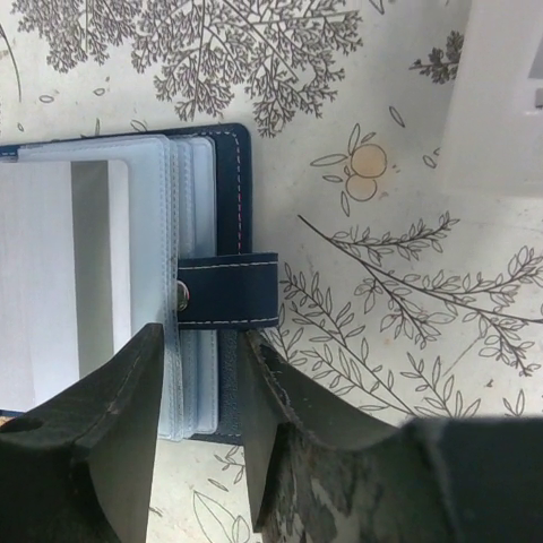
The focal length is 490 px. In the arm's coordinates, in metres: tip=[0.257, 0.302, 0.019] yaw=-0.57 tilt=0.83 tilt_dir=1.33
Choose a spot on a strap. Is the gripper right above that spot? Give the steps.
Strap: pixel (227, 282)
Going straight down, the gripper lands at: (201, 335)
Gap right in the image ≈ 0.009 m
Gap up in the image ≈ 0.016 m
Image right, in the arm's axes = (cos(yaw), sin(yaw)) = (cos(-0.57), sin(-0.57)) = (0.842, -0.540)
Image up, in the arm's axes = (-sin(yaw), cos(yaw)) = (0.540, 0.842)
Move = gap right * image right + gap up * image up = 0.009 * (0.842, -0.540) + 0.016 * (0.540, 0.842) = (0.016, 0.009) m
New position = tip + move = (0.257, 0.302) + (0.016, 0.009) = (0.273, 0.311) m
Length of the move = sqrt(0.016^2 + 0.009^2) = 0.018 m
Lined up (within 0.02 m)? 0.018 < 0.02, so yes
